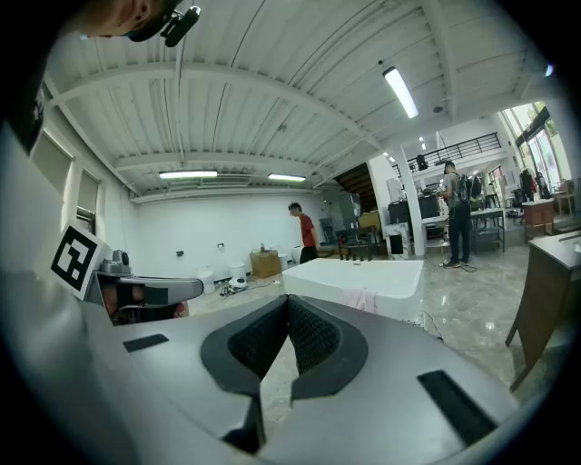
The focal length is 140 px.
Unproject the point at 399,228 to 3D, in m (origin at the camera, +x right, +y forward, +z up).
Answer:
(2.365, 2.510, 0.027)

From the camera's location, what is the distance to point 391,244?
8.755 ft

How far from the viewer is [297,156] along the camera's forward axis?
10.648 ft

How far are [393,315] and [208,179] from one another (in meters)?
3.946

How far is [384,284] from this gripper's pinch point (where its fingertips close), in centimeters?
110.0

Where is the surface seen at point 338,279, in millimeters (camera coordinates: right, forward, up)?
(445, 1198, -461)

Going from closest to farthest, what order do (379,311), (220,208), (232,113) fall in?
(379,311) → (232,113) → (220,208)

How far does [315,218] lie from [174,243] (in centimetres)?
505.0

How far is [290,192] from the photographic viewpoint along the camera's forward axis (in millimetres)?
4919

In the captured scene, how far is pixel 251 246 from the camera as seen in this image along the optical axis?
4190mm

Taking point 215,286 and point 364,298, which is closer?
point 364,298

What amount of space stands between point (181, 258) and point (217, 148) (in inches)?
114.26

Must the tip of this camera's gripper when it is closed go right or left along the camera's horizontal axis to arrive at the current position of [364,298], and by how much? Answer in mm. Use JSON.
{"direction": "right", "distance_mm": 517}

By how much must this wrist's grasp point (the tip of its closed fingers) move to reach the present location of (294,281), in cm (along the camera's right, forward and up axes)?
(5.8, 144.3, -54.8)

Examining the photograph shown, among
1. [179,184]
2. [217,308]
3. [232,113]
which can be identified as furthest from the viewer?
[179,184]

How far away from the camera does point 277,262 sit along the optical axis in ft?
12.214

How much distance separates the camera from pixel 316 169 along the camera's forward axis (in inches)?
140.80

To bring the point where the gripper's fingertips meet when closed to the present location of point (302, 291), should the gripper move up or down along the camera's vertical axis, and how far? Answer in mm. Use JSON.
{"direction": "down", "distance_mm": 635}

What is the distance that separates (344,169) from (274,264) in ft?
11.442

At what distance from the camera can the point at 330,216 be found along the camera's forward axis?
607.5 cm

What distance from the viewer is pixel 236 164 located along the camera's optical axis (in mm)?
3058

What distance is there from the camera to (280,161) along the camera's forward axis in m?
3.189

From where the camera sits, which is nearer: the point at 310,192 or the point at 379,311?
the point at 379,311

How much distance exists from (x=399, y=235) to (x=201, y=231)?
4.933 m

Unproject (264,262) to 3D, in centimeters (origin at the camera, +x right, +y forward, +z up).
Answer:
(-67.1, 352.2, -85.0)

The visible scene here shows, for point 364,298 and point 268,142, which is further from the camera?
point 268,142

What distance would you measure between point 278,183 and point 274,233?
1.824 meters
